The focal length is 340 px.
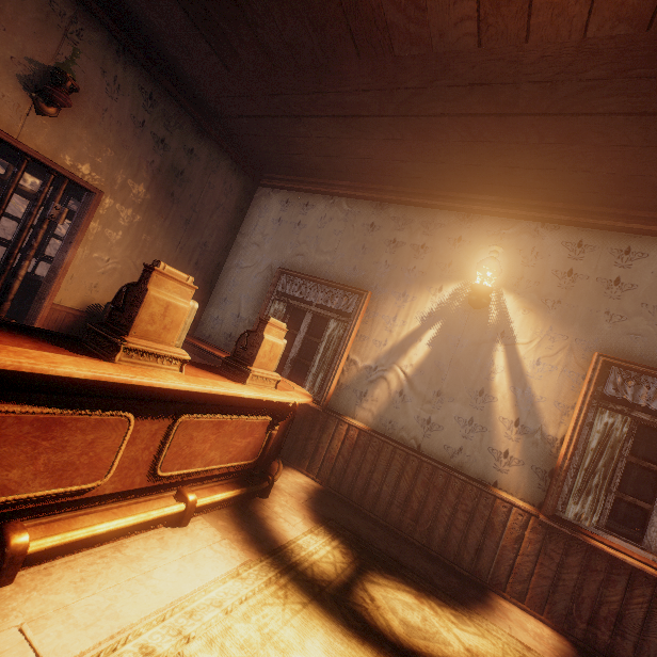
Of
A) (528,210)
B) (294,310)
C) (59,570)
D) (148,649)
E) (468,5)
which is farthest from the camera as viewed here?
(294,310)

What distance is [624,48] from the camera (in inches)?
86.6

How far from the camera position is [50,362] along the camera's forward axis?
1.41 m

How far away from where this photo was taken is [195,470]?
2.39 m

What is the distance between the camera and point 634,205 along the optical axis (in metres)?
3.39

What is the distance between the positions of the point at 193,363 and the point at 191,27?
330 centimetres

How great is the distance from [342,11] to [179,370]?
2955 millimetres

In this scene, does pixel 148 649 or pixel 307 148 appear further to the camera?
pixel 307 148

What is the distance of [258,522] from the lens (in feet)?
9.03

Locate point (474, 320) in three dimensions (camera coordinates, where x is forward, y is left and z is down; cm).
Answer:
(390, -165, -9)

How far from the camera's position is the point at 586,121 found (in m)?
2.75

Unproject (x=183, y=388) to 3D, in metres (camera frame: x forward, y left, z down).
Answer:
(1.97, 0.84, 0.35)

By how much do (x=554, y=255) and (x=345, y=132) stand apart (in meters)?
2.71

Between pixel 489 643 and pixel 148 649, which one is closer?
pixel 148 649

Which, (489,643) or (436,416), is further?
(436,416)

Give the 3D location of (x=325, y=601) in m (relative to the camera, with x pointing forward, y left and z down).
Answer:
(2.12, 0.02, 1.71)

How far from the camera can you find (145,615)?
1.57m

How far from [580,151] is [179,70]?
4.39 m

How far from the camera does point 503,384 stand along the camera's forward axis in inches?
142

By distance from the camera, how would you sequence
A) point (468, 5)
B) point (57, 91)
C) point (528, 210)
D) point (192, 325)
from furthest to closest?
point (192, 325), point (528, 210), point (57, 91), point (468, 5)

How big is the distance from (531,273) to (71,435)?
13.8 feet

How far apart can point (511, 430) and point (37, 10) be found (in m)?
5.99

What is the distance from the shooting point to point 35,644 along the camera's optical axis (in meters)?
1.27
